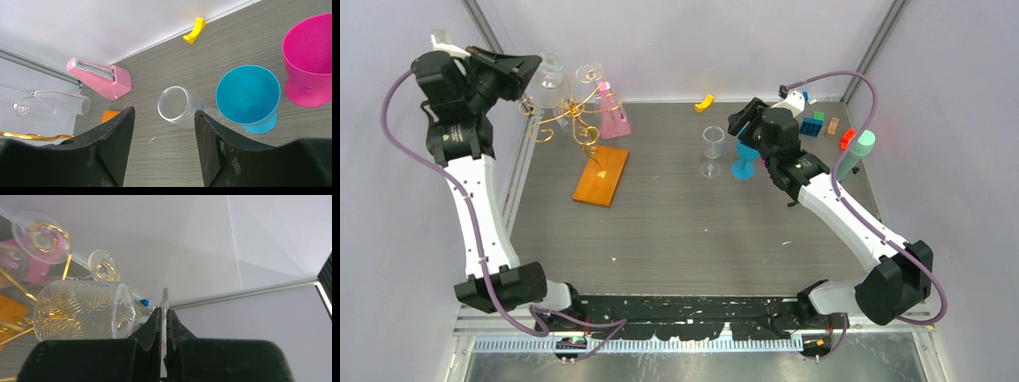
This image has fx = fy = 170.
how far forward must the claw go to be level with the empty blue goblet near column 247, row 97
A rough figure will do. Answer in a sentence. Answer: The empty blue goblet near column 247, row 97 lies ahead of the gripper tips, along the gripper axis, by 4 in.
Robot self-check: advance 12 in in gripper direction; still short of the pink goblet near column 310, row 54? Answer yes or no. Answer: No.
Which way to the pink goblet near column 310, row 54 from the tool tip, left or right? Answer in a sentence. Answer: To reach the pink goblet near column 310, row 54, the hand has to go right.
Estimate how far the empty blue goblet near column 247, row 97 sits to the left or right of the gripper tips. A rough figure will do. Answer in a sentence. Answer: Relative to the jaws, the side-to-side position of the empty blue goblet near column 247, row 97 is 6 in right.
